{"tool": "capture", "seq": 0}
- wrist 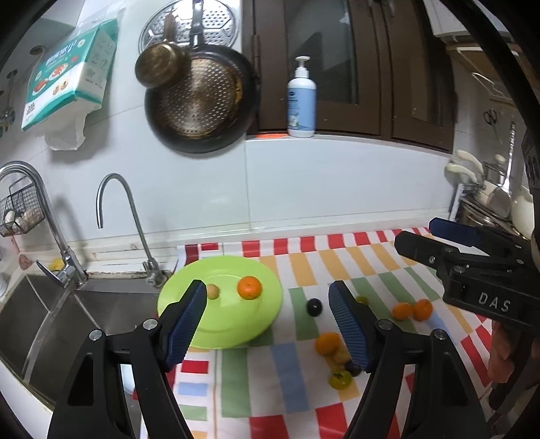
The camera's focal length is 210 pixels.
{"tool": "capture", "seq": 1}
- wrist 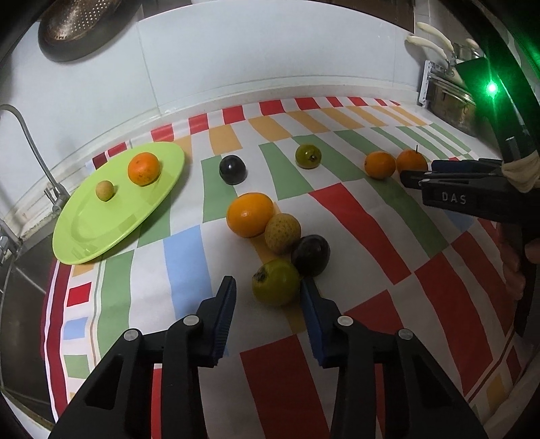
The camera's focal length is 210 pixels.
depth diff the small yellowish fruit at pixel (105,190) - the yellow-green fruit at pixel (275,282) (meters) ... 0.090
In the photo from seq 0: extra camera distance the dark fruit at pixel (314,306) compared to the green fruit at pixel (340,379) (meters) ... 0.114
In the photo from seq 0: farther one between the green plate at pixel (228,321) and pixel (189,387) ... green plate at pixel (228,321)
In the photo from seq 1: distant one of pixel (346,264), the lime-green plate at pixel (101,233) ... lime-green plate at pixel (101,233)
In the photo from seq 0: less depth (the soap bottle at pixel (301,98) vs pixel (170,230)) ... soap bottle at pixel (301,98)
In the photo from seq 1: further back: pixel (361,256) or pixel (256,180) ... pixel (256,180)
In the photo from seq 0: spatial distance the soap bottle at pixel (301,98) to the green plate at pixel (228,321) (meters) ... 0.436
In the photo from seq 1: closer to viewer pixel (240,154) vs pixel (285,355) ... pixel (285,355)
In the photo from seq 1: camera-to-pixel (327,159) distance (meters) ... 0.224
